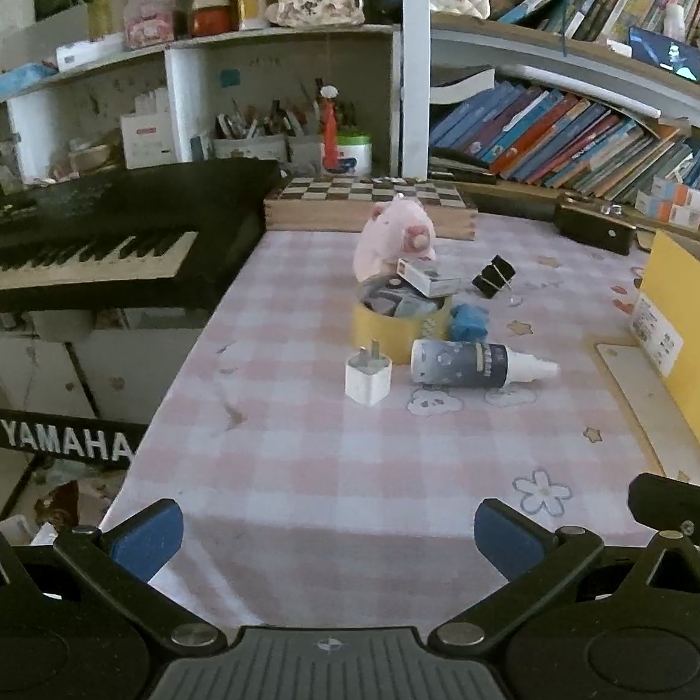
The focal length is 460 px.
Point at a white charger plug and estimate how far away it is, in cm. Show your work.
Pixel: (368, 376)
Endpoints: (345, 392), (390, 360)
Size in the image = √((390 − 345)² + (392 − 360)²) = 55 px
Real size ≈ 4.0 cm
Distance from the camera = focal length × real size ÷ size in the image = 460 × 4.0 ÷ 55 = 33.5 cm
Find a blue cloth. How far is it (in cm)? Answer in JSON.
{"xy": [468, 323], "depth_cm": 36.6}
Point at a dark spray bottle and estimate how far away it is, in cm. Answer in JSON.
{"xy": [478, 362], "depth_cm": 31.8}
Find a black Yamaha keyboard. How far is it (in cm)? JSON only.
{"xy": [59, 247], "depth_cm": 57.6}
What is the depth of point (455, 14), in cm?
48.5
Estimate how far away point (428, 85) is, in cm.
55.7
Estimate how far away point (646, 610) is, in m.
0.06
